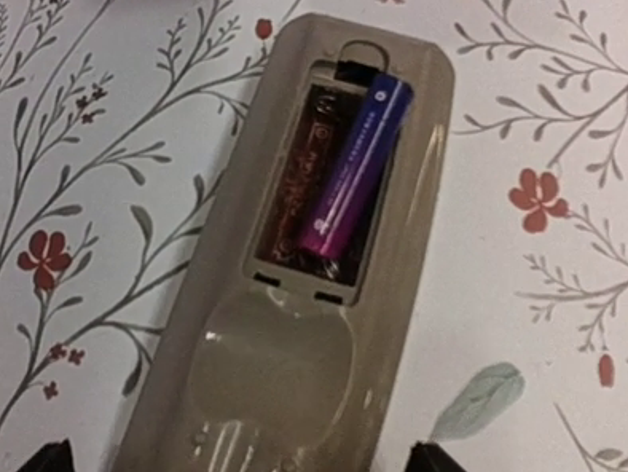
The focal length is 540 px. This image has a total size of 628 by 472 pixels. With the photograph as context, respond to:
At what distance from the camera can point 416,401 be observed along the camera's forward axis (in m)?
0.12

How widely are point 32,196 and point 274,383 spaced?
3.33 inches

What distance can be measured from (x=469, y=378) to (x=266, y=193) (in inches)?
2.54

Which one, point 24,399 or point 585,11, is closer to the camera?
point 24,399

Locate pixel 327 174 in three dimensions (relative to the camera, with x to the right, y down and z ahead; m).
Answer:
(0.003, -0.013, 0.116)

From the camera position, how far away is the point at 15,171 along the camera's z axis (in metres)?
0.13

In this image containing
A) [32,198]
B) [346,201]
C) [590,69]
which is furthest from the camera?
[590,69]

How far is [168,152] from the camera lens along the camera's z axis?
0.457 ft

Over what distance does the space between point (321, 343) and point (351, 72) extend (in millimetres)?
64

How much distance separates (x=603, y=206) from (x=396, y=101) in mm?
72

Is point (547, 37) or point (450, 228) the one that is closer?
point (450, 228)

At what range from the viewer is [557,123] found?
15.1 cm

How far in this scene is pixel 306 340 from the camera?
10.3 centimetres

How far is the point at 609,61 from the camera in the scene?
0.532 feet

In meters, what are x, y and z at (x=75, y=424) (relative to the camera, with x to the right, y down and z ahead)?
(-0.054, 0.045, 0.113)

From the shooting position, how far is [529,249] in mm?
136

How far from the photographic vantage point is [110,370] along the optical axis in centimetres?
11.8

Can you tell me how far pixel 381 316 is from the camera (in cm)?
10.7

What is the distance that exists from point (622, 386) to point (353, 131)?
96 millimetres

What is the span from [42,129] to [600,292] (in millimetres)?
161

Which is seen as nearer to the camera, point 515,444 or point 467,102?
point 515,444

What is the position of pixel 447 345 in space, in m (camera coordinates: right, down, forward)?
(0.032, 0.026, 0.126)

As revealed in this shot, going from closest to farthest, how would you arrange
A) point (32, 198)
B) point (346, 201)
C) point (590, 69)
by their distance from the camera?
point (346, 201) < point (32, 198) < point (590, 69)
